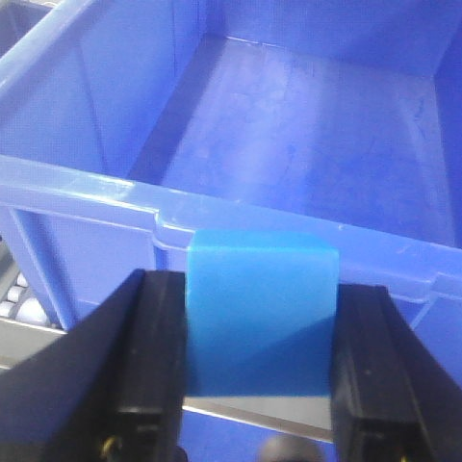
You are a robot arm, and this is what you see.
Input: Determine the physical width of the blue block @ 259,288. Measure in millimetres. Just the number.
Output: 32
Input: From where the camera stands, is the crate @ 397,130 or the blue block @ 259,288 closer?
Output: blue block
